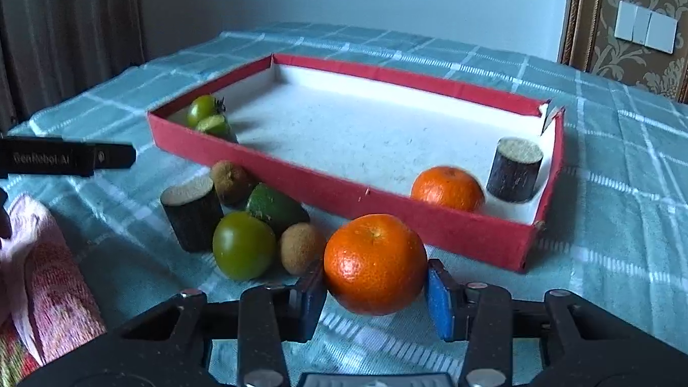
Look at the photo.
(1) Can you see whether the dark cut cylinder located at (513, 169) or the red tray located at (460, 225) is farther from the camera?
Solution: the dark cut cylinder
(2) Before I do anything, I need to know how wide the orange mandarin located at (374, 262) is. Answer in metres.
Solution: roughly 0.036 metres
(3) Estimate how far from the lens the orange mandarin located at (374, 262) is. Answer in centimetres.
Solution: roughly 12.2 centimetres
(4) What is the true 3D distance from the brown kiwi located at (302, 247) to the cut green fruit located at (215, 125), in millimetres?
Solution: roughly 138 millimetres
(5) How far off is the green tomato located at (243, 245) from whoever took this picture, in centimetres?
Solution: roughly 17.5 centimetres
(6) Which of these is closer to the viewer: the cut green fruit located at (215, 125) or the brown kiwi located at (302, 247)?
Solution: the brown kiwi
